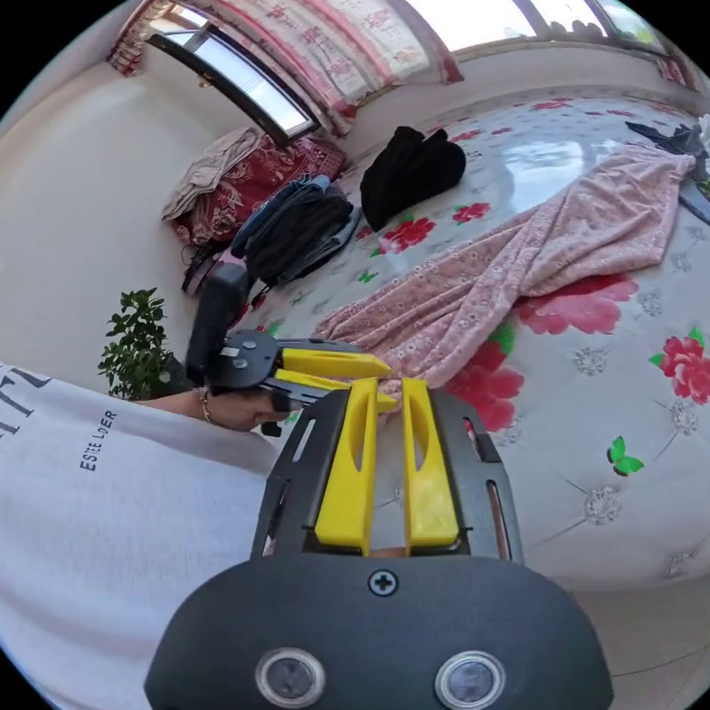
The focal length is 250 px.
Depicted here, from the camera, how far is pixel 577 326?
0.263m

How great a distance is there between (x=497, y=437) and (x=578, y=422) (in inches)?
3.96

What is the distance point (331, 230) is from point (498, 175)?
55.9 centimetres

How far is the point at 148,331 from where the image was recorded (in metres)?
0.907

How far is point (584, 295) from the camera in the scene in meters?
0.275

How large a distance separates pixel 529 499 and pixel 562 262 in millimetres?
337

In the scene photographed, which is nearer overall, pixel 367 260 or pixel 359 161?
pixel 367 260

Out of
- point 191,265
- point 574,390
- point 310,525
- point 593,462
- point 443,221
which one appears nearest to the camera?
point 310,525

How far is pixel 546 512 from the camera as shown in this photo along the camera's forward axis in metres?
0.183

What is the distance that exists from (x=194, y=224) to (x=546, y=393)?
185.0 centimetres

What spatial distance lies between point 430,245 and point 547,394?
432 millimetres

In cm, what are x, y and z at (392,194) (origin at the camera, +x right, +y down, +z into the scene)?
(10.3, -48.6, 68.9)

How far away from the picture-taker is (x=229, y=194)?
1.193m

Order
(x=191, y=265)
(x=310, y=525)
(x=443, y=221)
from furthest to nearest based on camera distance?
1. (x=191, y=265)
2. (x=443, y=221)
3. (x=310, y=525)

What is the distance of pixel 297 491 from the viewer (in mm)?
67

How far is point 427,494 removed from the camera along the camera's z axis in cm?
6.3

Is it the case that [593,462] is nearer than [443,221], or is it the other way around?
[593,462]

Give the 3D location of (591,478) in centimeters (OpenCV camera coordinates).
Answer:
(24.6, 12.1, 16.9)

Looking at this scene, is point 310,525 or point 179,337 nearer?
point 310,525

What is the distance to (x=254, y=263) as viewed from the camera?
86.4 centimetres

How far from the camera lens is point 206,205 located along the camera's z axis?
1.205 meters

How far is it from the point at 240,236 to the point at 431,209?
0.631 metres

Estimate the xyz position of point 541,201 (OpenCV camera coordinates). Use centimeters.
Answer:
(39.8, -35.7, 41.6)
